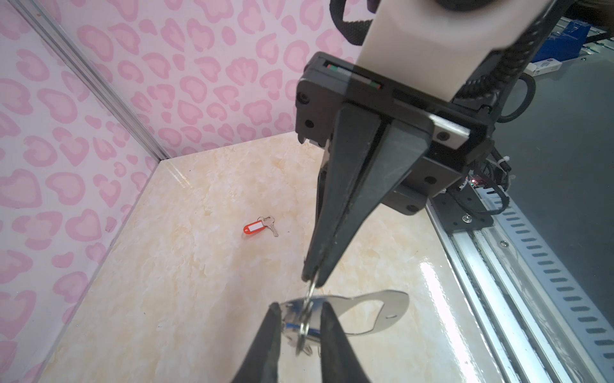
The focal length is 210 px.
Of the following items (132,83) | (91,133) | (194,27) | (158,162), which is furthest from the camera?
(158,162)

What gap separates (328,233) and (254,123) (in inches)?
25.68

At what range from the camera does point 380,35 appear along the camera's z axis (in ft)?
0.319

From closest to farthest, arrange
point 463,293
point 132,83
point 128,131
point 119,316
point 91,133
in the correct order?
point 463,293, point 119,316, point 91,133, point 132,83, point 128,131

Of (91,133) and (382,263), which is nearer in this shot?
(382,263)

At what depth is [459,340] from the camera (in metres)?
0.273

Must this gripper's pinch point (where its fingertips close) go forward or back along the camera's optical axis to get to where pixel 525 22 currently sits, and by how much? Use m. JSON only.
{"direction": "back", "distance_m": 0.038}

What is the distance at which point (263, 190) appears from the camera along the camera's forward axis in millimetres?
516

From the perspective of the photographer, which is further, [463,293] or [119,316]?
[119,316]

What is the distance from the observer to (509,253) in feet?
1.039

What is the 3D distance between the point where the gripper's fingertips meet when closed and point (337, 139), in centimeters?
7.7

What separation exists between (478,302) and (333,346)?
0.338 meters

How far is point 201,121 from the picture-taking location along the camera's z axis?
677 millimetres

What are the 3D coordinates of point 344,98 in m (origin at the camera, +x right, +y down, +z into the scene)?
(0.023, -0.044, 0.108)

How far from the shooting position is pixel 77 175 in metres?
0.504

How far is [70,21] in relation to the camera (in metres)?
0.484

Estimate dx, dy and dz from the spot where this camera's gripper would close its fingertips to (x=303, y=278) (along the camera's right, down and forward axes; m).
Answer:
(0.003, -0.014, 0.003)

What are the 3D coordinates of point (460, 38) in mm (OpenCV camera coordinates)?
(47, -42, 62)

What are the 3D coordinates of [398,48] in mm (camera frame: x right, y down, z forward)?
(46, -61, 98)

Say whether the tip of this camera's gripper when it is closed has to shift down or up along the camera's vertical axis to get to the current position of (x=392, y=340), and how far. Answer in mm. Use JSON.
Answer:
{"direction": "down", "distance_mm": 137}

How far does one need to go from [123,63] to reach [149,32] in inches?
4.60

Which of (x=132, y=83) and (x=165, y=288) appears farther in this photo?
(x=132, y=83)

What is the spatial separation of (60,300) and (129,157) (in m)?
0.366

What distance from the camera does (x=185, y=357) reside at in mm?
336

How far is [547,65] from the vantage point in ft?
1.680

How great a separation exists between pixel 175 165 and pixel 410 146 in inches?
28.41

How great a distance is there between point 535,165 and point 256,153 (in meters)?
0.593
